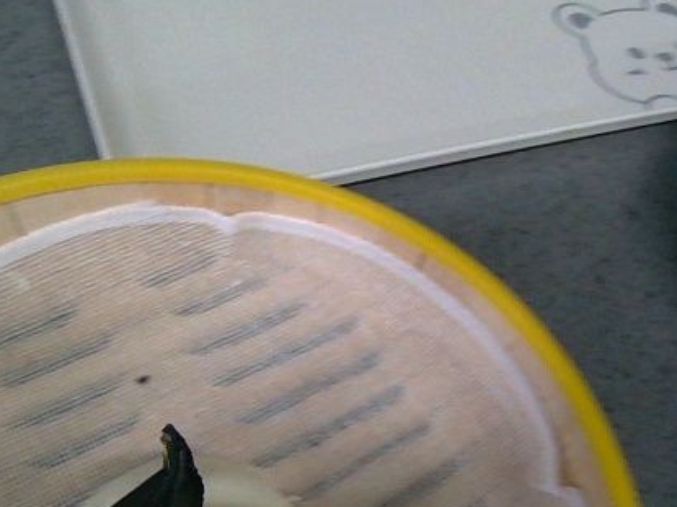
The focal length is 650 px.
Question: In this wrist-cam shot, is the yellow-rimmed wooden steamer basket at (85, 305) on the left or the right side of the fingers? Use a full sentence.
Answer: To reach the yellow-rimmed wooden steamer basket at (85, 305), the hand has to go left.

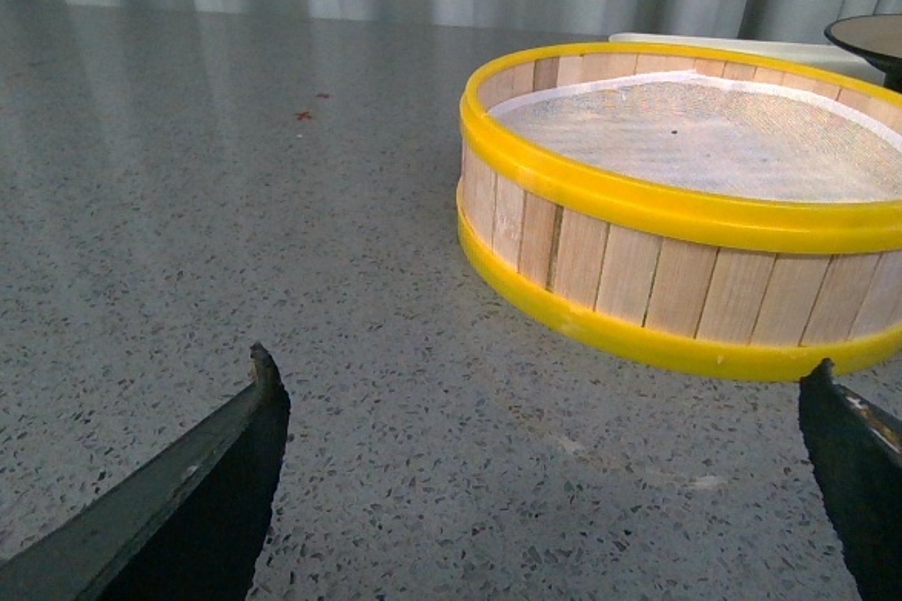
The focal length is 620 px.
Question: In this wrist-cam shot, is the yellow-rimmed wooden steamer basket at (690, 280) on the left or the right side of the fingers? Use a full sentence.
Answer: To reach the yellow-rimmed wooden steamer basket at (690, 280), the hand has to go right.

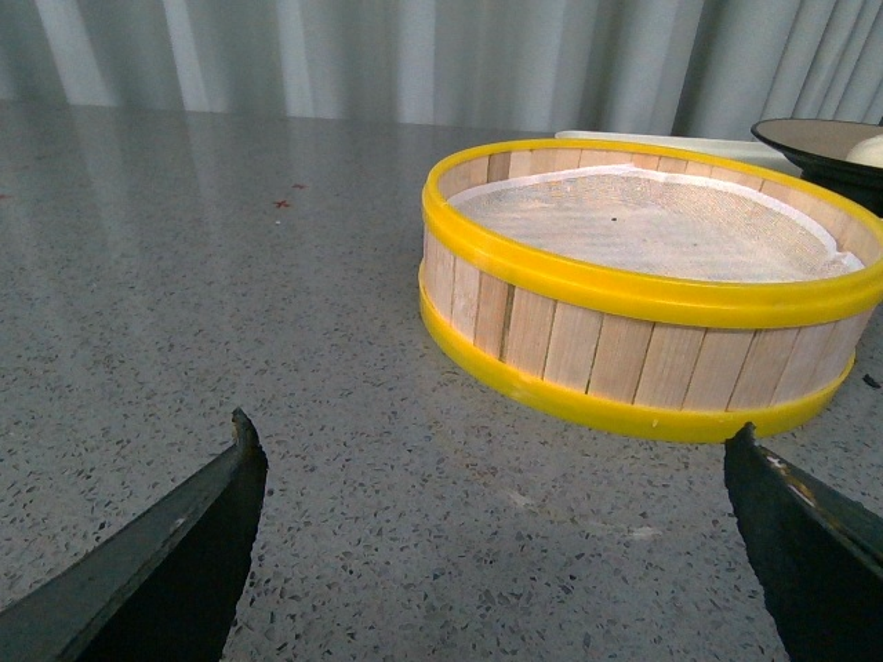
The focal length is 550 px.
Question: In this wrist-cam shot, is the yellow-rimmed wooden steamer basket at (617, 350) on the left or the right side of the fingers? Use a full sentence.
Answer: To reach the yellow-rimmed wooden steamer basket at (617, 350), the hand has to go right.

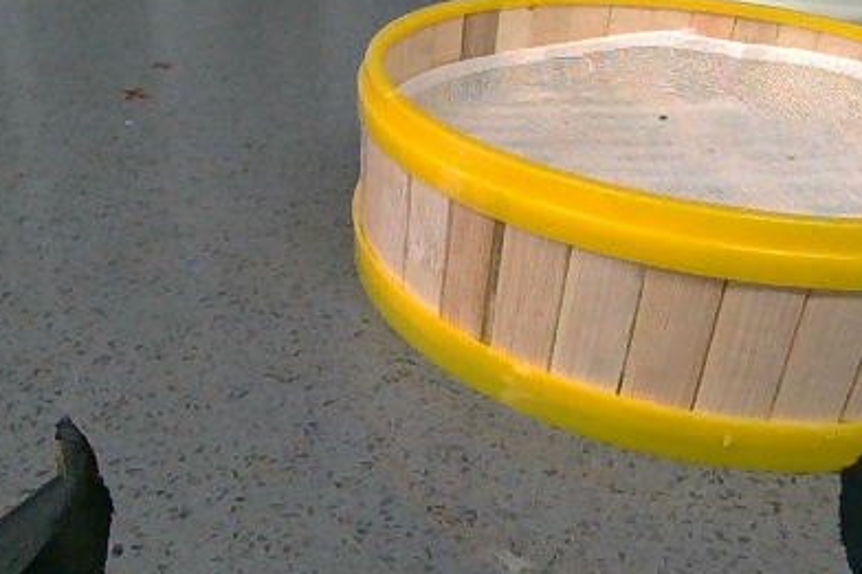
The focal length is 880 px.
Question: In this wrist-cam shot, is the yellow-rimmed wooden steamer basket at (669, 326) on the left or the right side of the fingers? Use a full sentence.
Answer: To reach the yellow-rimmed wooden steamer basket at (669, 326), the hand has to go right.

